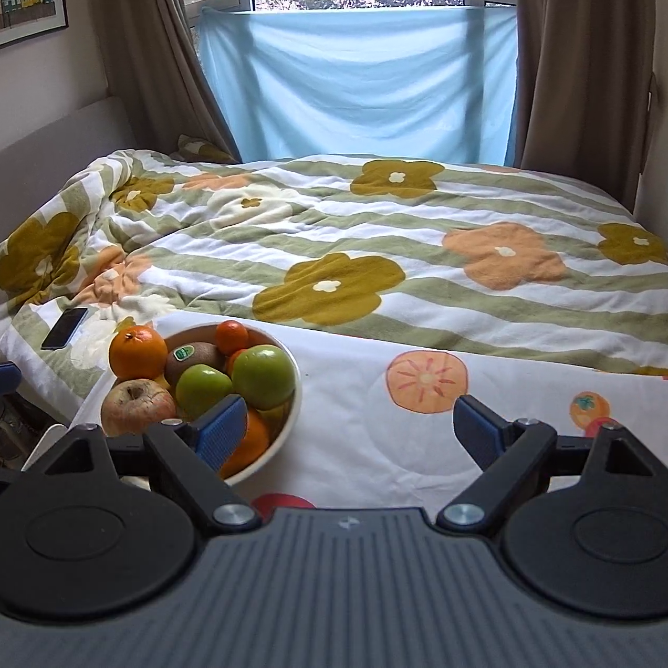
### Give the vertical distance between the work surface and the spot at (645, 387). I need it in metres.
0.000 meters

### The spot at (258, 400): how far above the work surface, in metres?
0.044 meters

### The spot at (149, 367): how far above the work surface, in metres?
0.053 meters

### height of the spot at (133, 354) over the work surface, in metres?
0.068 meters

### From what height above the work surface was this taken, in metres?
0.291 meters

